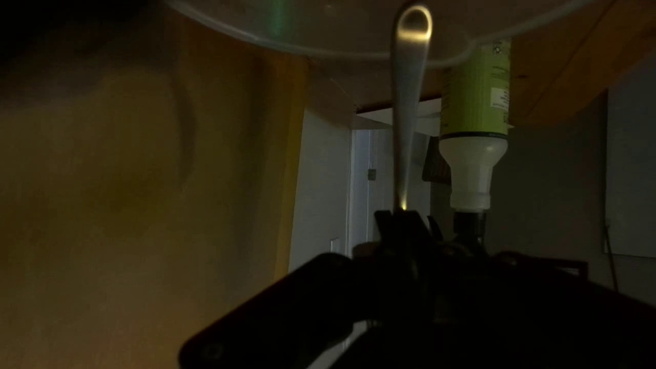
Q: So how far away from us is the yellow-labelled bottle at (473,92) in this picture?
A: 367 mm
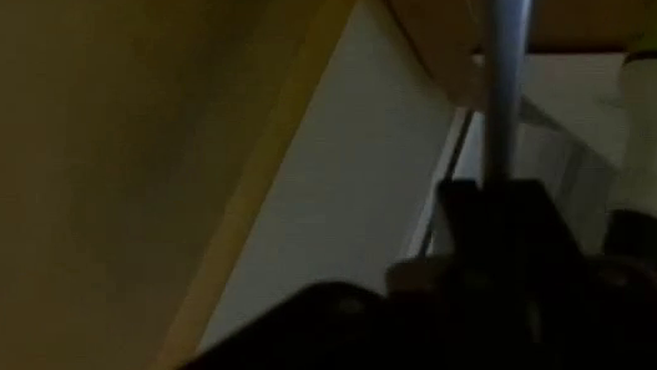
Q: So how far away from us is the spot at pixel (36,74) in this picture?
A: 350 mm
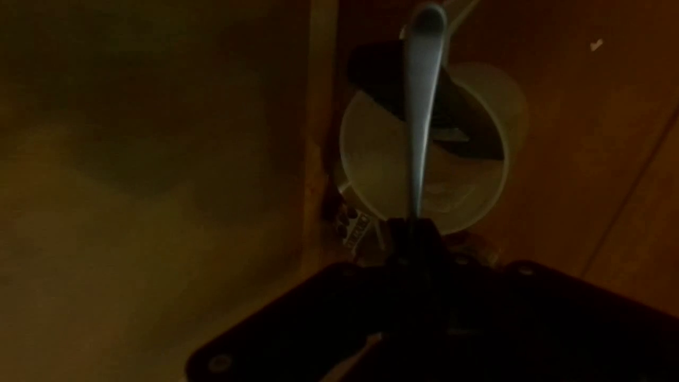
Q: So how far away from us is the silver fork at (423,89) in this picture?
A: 147 mm
